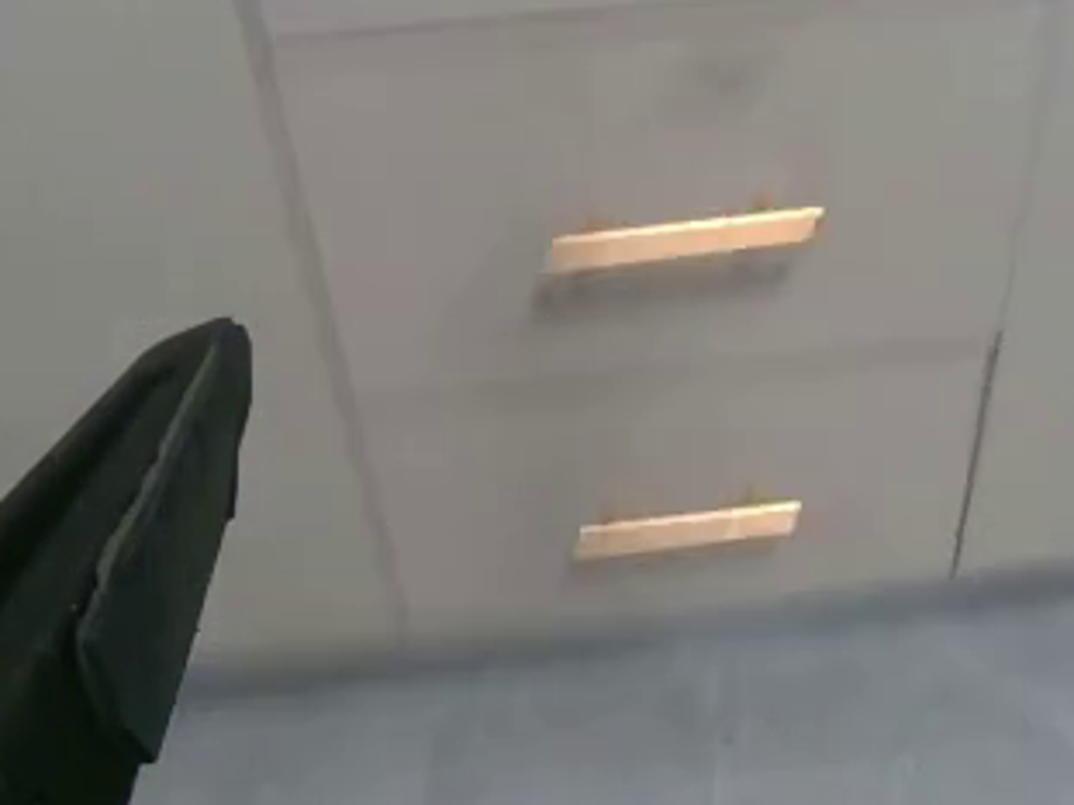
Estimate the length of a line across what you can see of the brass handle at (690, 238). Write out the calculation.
Real span ~ 15.8 cm
Endpoints: (548, 257), (815, 223)
Apparent span = sqrt((815 - 548)**2 + (257 - 223)**2) = 269 px
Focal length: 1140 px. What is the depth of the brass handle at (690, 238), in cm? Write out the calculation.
Depth = focal length * real span / apparent span = 1140 * 15.8 / 269 = 67.0 cm
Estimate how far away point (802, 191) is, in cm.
65.9
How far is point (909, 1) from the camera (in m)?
0.60
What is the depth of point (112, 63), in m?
0.56
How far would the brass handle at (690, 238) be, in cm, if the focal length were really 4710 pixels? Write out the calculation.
Depth = focal length * real span / apparent span = 4710 * 15.8 / 269 = 276.6 cm
